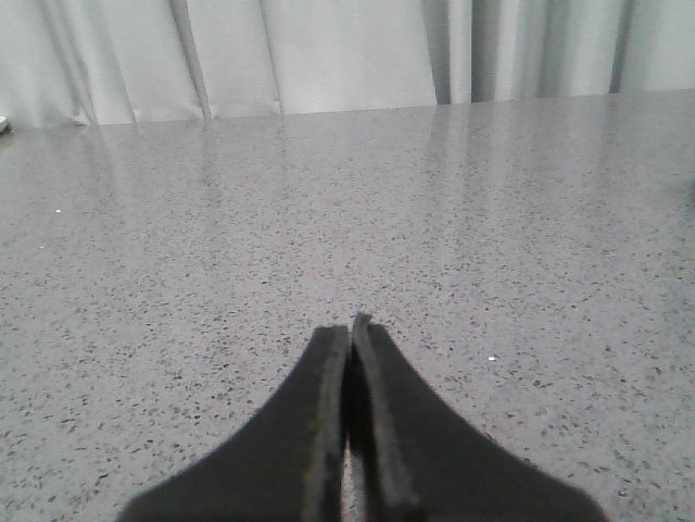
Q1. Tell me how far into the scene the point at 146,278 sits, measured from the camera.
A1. The camera is 31.0 cm from the point at 146,278.

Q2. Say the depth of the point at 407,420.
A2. Approximately 7.8 cm.

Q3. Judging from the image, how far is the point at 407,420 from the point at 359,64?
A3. Just about 61.6 cm.

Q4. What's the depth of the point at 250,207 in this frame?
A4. 40.3 cm or so.

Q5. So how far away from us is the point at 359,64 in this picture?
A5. Around 64.7 cm.

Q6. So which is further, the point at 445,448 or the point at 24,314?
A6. The point at 24,314 lies farther out.

